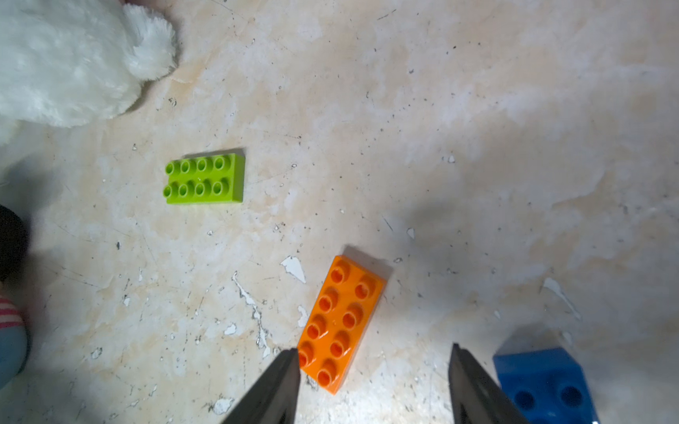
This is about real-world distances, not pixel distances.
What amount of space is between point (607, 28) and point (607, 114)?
39 millimetres

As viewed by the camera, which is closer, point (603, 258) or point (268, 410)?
point (268, 410)

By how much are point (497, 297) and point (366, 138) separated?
10.6 cm

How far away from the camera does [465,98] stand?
0.138 m

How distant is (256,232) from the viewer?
0.185 m

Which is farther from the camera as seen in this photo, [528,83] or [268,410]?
[528,83]

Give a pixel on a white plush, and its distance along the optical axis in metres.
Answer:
(50, 57), 0.176 metres

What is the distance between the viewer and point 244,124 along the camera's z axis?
0.198 m

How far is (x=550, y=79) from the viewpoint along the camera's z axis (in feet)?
0.400

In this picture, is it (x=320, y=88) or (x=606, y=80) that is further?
(x=320, y=88)

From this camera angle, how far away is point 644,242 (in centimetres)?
10.2

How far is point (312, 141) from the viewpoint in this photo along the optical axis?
174 mm

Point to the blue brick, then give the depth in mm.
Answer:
[548, 387], 96 mm

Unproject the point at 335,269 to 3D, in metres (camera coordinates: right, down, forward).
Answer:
(-0.001, 0.029, 0.145)

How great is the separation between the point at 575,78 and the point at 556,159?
3.8 centimetres

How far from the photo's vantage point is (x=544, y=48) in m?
0.124

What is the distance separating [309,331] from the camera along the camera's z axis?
14.8 centimetres

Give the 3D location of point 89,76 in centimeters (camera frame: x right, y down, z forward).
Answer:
(-16.5, -8.4, 19.3)

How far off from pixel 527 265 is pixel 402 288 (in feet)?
0.201

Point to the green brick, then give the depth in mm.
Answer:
(205, 179), 194 mm
